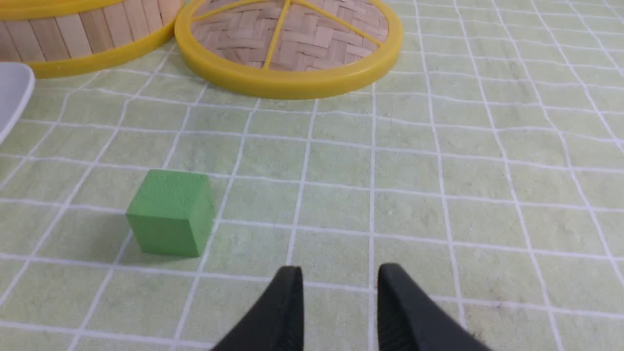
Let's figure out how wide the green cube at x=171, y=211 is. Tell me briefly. Around 5.2 centimetres, I'd say.
